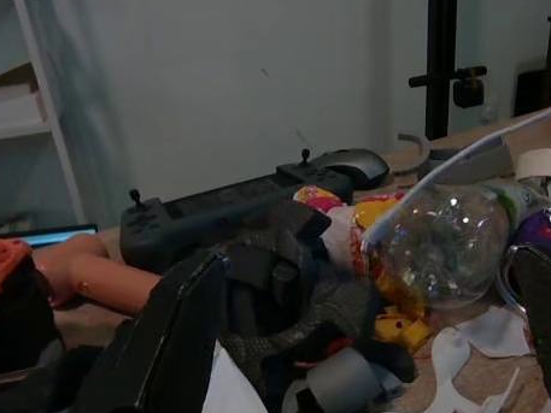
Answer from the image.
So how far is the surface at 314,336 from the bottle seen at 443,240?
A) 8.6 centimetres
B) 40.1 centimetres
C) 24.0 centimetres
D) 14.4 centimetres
A
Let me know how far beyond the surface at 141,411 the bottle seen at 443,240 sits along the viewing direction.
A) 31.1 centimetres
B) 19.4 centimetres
B
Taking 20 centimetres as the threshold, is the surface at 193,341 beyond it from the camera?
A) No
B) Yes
A
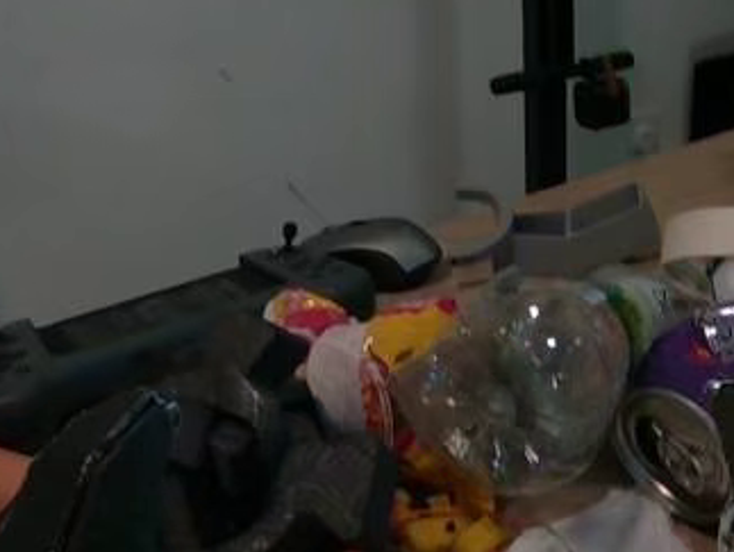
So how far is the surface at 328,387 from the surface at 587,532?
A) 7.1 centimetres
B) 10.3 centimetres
B
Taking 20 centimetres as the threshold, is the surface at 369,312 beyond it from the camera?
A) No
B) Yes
B
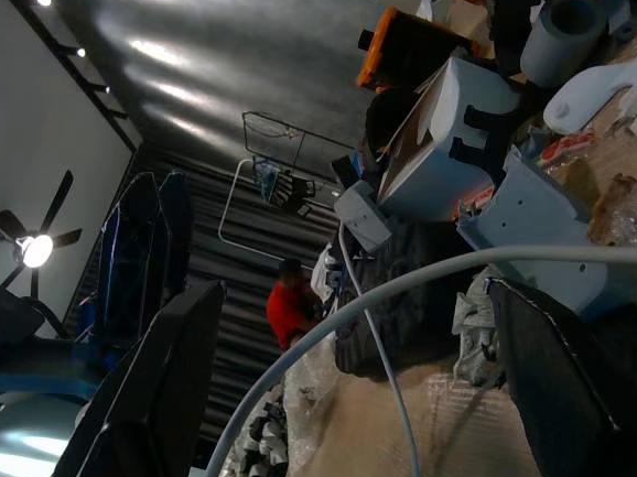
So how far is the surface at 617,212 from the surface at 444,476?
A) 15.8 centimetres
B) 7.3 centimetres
A
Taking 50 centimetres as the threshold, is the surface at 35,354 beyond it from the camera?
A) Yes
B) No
B
